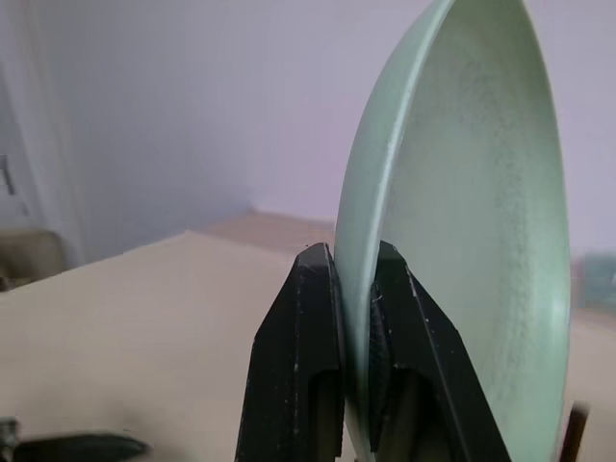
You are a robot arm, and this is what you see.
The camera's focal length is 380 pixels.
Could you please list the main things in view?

Pale green dish, black gripper fingers, light-coloured surface, pale wall

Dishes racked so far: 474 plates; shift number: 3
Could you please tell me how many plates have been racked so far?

So far, 474 plates have been racked.

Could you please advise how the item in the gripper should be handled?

Please keep a firm but gentle grip on its rim and set it down slowly so it doesn't slip or chip.

the green plate @ (451, 222) further than 30 cm from cam
Yes or no?

No

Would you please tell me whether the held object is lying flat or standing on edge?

It is being held on edge, roughly upright.

What's the length of the vector from pixel (515, 360) to the green plate @ (451, 222)? Roughly is fine.

9 cm

